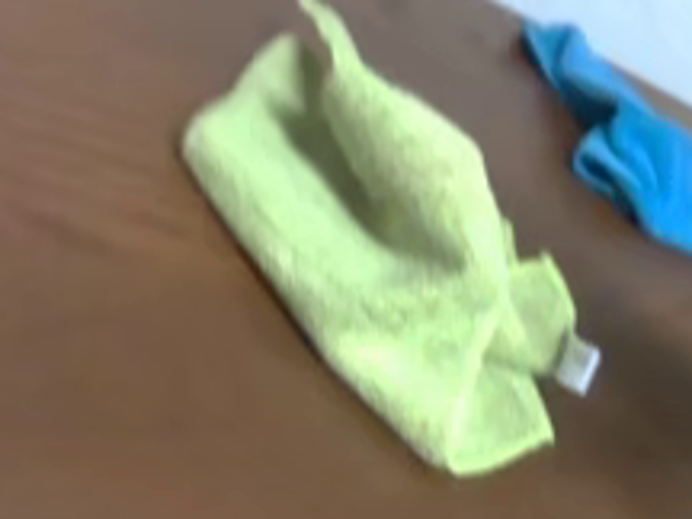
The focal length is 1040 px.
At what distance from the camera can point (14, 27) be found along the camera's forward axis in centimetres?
43.2

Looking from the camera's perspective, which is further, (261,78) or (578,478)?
(261,78)

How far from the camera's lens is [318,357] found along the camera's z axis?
0.401 m

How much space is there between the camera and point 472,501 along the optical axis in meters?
0.396

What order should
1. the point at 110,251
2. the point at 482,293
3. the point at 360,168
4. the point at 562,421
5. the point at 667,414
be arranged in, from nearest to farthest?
the point at 110,251 → the point at 482,293 → the point at 360,168 → the point at 562,421 → the point at 667,414

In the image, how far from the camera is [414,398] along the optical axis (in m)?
0.388

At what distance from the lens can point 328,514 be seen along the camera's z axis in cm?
34.7

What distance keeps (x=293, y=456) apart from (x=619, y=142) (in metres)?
0.459

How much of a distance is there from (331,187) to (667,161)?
0.392 m

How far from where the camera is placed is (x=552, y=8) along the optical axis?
91.4cm

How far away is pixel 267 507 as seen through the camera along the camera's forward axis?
33.5cm

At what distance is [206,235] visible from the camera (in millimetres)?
414

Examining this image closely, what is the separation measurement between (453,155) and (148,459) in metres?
0.171

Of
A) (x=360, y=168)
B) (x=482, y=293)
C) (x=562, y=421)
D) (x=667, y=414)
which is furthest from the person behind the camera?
(x=667, y=414)

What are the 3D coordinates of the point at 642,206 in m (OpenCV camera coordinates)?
(0.204, -0.038, 0.703)

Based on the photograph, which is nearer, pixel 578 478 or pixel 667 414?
pixel 578 478

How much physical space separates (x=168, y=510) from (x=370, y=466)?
0.087 metres

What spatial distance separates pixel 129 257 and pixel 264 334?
53 millimetres

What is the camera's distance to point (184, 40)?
19.76 inches

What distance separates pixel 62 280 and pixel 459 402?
0.470 ft

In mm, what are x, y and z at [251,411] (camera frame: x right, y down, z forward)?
(-30, 52, 361)

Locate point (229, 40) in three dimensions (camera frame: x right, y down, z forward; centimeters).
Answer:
(-5.2, -10.3, 52.8)

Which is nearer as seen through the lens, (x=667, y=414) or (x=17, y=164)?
(x=17, y=164)
